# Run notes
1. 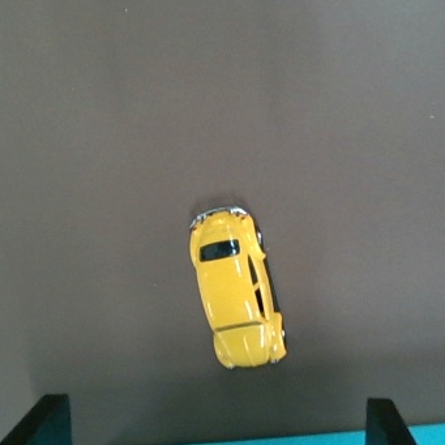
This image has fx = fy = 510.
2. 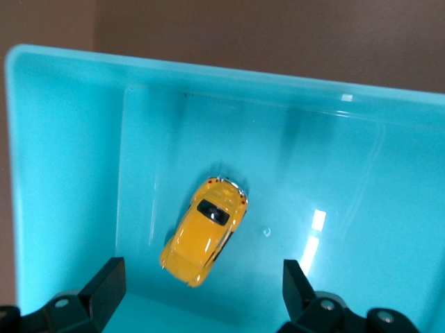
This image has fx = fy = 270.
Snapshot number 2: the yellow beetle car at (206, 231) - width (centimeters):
4
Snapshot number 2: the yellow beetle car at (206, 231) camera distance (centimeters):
22
